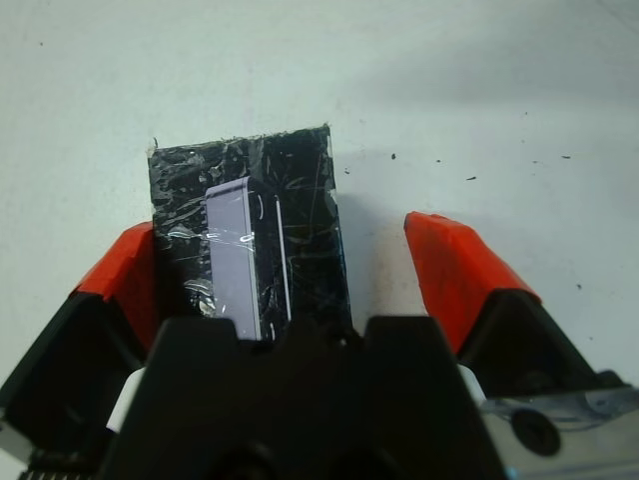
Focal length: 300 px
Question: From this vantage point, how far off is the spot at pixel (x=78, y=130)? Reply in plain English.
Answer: Around 146 mm.

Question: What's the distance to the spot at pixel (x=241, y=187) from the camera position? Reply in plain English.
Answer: 85 mm or so.

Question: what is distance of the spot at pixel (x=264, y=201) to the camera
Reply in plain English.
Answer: That's 83 mm.

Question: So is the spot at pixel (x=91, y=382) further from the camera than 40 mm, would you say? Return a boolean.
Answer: True

